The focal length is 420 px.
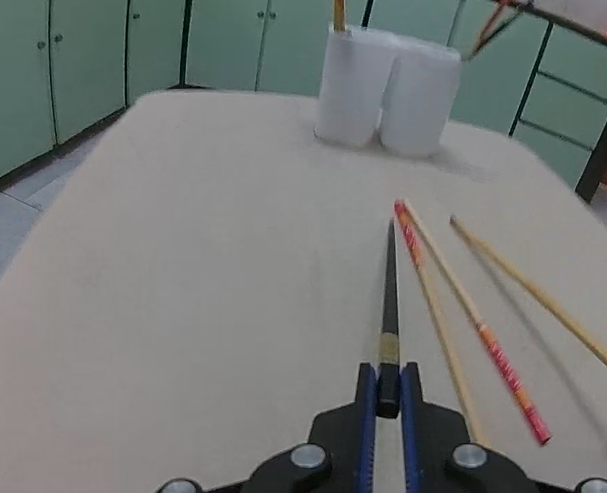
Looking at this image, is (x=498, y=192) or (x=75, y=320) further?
(x=498, y=192)

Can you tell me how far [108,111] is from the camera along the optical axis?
165.0 cm

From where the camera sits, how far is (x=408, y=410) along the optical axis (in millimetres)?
95

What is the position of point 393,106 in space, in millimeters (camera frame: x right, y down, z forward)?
(92, -152, 425)

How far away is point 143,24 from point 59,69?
0.523 m

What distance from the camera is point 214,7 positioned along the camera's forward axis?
1800mm

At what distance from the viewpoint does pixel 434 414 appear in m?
0.092

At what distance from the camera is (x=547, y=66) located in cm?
136.1

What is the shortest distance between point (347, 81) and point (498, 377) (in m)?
0.319

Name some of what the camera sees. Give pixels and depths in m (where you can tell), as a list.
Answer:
- black chopstick (388, 292)
- beige table (168, 320): 0.226 m

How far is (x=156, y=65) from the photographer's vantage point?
1852 mm

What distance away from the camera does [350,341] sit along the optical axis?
8.87 inches

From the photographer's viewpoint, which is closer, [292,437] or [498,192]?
[292,437]

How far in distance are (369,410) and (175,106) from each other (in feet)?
1.621

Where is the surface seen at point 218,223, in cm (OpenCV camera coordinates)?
(-6.3, -1.7, 30.3)

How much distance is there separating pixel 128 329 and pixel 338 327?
12.0 cm

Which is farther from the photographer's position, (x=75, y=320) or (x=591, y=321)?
(x=591, y=321)

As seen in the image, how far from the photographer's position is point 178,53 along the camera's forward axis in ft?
6.458
